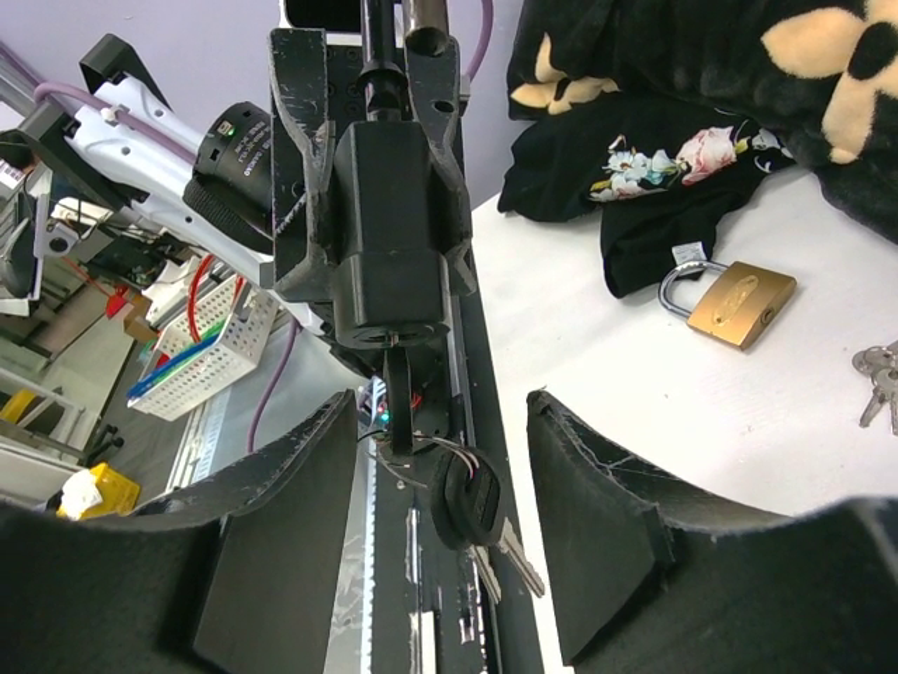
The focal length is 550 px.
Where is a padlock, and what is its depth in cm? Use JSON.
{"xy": [747, 298], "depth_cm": 41.5}
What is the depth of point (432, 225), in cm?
12.7
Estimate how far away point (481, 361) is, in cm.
59.1
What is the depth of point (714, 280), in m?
0.460
